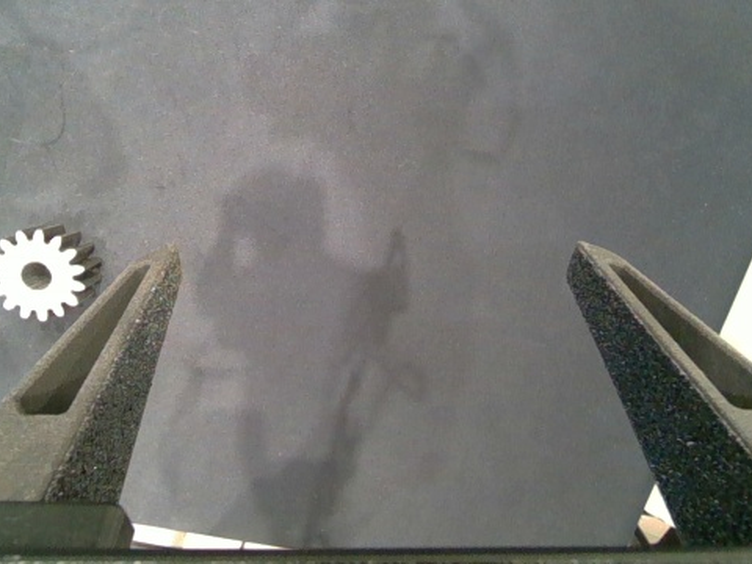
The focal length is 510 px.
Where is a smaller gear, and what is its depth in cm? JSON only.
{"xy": [47, 274], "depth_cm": 28.8}
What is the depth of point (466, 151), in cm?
31.7
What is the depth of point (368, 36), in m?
0.297
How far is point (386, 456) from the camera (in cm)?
35.4
